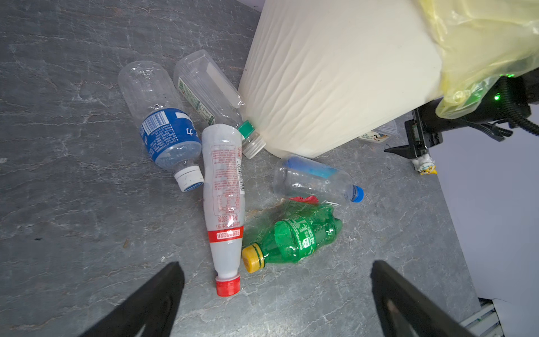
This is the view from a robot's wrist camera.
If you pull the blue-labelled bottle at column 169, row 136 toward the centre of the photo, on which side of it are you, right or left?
right

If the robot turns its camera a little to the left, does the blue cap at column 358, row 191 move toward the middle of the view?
no

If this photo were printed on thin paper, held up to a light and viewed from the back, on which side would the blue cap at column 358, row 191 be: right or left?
left

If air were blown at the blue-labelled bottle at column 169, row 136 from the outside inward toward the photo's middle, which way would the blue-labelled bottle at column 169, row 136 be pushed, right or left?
right

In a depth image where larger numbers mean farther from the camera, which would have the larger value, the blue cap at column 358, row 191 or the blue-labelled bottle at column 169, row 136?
the blue cap

